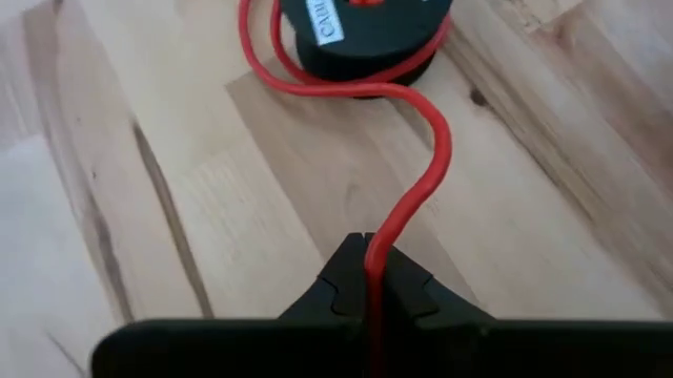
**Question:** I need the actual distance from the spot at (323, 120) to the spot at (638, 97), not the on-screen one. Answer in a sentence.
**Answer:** The distance separating the spot at (323, 120) and the spot at (638, 97) is roughly 13.5cm.

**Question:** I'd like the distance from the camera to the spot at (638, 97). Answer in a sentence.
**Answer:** Measured from the camera, the spot at (638, 97) is 14.4cm away.

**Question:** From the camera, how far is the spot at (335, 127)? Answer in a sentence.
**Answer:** From the lens, the spot at (335, 127) is about 15.4cm away.

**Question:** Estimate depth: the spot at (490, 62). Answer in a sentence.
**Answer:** The distance from the camera to the spot at (490, 62) is 15.4cm.

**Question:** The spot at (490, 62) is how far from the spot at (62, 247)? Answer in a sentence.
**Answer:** The straight-line distance between the spot at (62, 247) and the spot at (490, 62) is 21.1cm.

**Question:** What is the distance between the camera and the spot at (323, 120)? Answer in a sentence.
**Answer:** The spot at (323, 120) is at a depth of 15.6cm.

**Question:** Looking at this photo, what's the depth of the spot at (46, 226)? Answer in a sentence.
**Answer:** The distance between the camera and the spot at (46, 226) comes out to 15.6cm.

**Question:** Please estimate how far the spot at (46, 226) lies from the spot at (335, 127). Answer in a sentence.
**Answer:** The straight-line distance between the spot at (46, 226) and the spot at (335, 127) is 14.1cm.

